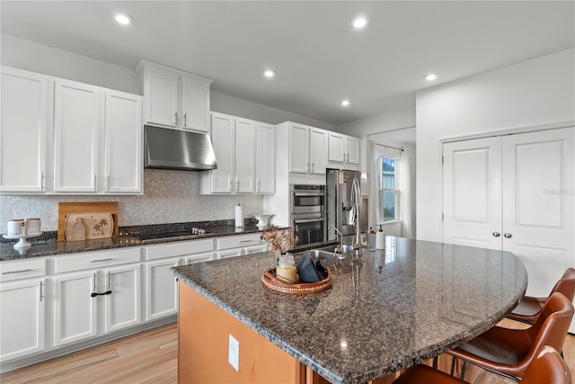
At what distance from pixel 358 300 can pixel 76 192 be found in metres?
2.66

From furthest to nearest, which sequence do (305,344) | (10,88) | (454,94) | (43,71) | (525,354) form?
(454,94), (43,71), (10,88), (525,354), (305,344)

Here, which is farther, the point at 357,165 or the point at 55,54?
the point at 357,165

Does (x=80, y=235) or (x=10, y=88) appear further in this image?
(x=80, y=235)

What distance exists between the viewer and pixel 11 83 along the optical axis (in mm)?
2234

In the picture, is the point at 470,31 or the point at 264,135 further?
the point at 264,135

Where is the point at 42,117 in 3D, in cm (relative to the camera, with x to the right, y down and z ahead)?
(-211, -64, 236)

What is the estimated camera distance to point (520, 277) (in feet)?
4.81

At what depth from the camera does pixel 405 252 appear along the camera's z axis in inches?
80.7

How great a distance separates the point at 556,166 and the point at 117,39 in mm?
4446

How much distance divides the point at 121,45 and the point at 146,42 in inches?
10.5

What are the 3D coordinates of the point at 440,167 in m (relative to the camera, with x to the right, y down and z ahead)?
(1.99, -0.32, 3.55)

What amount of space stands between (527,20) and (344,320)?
2.87 m

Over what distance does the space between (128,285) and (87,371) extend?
670mm

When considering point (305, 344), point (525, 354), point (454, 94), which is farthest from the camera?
point (454, 94)

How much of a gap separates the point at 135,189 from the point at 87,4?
62.3 inches

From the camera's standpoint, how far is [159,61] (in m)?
2.90

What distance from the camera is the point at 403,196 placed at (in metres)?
6.24

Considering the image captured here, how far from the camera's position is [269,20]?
223cm

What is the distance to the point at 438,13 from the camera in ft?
7.07

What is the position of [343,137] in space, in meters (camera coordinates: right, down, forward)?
(0.96, -0.94, 4.69)

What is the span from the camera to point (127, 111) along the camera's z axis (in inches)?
110

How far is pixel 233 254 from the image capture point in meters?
3.19
